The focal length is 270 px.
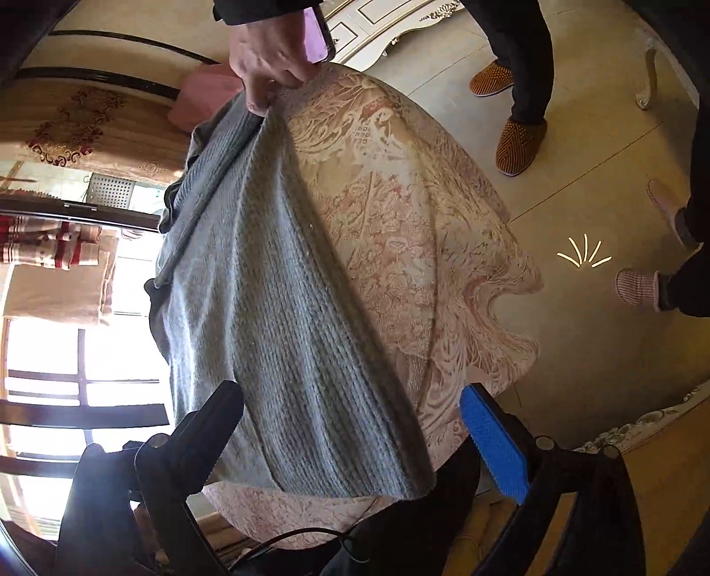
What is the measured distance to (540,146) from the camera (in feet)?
2.094

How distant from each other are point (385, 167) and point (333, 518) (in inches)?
10.90

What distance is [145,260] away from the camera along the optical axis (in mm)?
2635

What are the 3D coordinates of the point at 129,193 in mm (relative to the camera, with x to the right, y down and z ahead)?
(-1497, -767, 1280)

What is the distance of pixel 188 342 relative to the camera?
0.329 m

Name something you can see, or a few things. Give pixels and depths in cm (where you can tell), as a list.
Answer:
- tablecloth (399, 221): 16.1 cm
- white cabinet (399, 17)
- pink phone (317, 40)
- sweater (266, 288): 21.6 cm

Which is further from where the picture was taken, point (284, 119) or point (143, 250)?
point (143, 250)

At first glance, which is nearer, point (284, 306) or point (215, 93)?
point (284, 306)

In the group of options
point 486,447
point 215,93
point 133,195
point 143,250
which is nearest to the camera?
point 486,447

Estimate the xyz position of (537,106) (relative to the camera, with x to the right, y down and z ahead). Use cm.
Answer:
(57.4, -61.5, 51.7)

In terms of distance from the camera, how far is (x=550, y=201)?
640 mm

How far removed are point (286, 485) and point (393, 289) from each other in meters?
0.183

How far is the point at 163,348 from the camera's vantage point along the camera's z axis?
16.88 inches

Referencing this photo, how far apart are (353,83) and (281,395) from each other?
282 millimetres

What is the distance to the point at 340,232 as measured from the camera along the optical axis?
190mm

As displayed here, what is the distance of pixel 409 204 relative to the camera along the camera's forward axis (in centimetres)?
15.7

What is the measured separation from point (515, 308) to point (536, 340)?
119 mm

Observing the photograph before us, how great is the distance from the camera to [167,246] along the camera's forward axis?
0.407 metres
